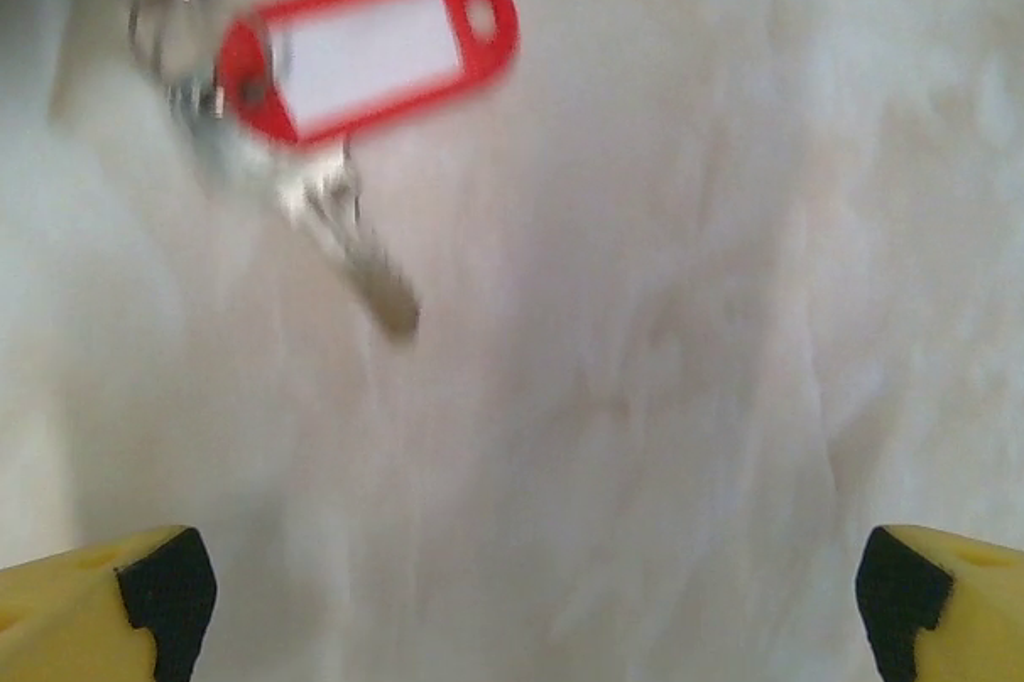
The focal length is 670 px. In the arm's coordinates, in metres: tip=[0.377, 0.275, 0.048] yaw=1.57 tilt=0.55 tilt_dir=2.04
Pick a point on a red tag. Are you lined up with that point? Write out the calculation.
Red tag: at (374, 48)
Going straight down, the gripper lands at: (438, 456)
Error right in the picture ≈ -0.010 m
Error up in the picture ≈ 0.072 m
Picture right, in the arm's axes = (cos(yaw), sin(yaw)) = (cos(1.57), sin(1.57)) = (0.001, 1.000)
Picture up, in the arm's axes = (-sin(yaw), cos(yaw)) = (-1.000, 0.001)
Move = error right * picture right + error up * picture up = -0.010 * (0.001, 1.000) + 0.072 * (-1.000, 0.001) = (-0.072, -0.010) m
Goal = tip + move = (0.377, 0.275) + (-0.072, -0.010) = (0.305, 0.265) m
Length of the move = sqrt((-0.072)^2 + (-0.010)^2) = 0.073 m
Lined up (within 0.02 m)? 0.073 >= 0.02, so no
